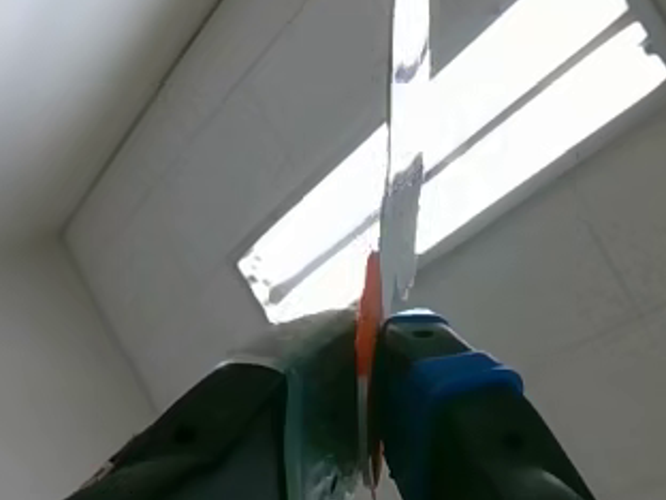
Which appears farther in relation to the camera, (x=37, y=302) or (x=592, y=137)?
(x=37, y=302)

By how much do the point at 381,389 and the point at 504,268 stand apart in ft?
4.673

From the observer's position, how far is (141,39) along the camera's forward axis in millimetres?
1842

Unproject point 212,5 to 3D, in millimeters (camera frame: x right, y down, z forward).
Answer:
(-245, -508, 1842)

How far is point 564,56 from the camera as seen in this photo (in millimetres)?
1296

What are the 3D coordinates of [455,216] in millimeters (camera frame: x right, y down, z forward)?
(229, -61, 1544)

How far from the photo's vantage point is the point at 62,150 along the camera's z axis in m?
2.144

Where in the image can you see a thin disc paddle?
(408,90)

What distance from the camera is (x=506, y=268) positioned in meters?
1.503

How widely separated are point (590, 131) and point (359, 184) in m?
0.532

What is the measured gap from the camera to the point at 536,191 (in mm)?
1407

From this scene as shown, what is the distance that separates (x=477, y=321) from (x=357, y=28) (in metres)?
0.591

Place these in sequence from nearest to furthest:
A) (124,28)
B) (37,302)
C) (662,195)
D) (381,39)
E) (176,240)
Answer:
(662,195) → (381,39) → (124,28) → (176,240) → (37,302)

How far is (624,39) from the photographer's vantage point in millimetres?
1225

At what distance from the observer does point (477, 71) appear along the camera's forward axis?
1.421 meters

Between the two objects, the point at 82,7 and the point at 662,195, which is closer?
the point at 662,195

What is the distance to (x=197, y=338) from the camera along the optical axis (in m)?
2.293

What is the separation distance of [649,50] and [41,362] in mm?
1906
